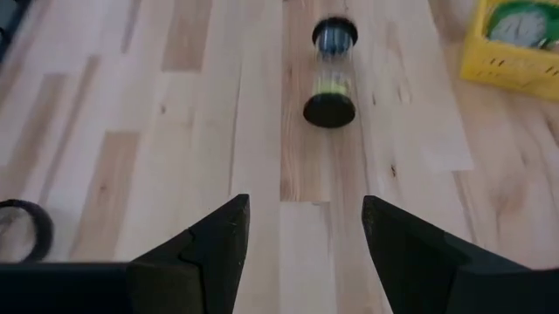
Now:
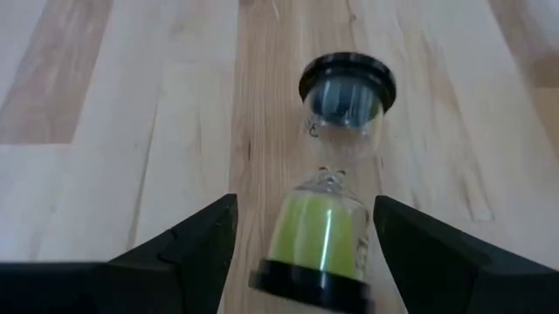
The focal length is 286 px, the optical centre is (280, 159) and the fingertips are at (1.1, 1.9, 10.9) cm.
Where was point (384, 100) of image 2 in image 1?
[353, 38]
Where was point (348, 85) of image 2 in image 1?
[336, 31]
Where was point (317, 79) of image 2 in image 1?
[320, 30]
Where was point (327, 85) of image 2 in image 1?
[325, 32]
